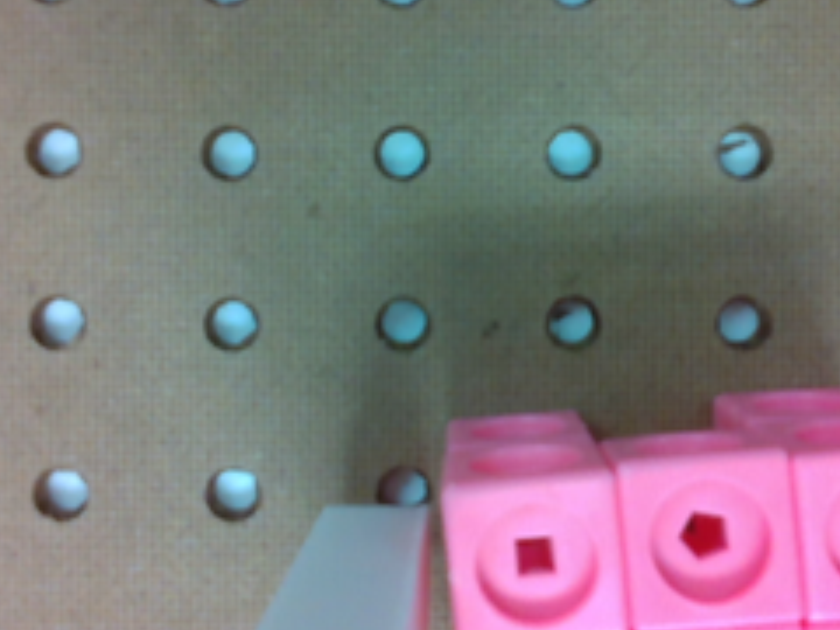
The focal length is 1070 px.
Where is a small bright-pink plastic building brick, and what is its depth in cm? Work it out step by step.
Pixel: (530, 516)
Endpoints: (445, 540), (616, 524)
Span in pixels = √((616 − 445)² + (540 − 524)²) = 172 px
True span ≈ 1.9 cm
Depth = focal length × true span / span in pixels = 1070 × 1.9 / 172 = 11.8 cm
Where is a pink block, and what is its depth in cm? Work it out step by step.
Pixel: (705, 505)
Endpoints: (693, 435), (713, 623)
Span in pixels = √((713 − 693)² + (623 − 435)²) = 189 px
True span ≈ 2.2 cm
Depth = focal length × true span / span in pixels = 1070 × 2.2 / 189 = 12.5 cm
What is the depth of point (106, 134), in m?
0.157
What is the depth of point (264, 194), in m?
0.158
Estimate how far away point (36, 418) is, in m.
0.158
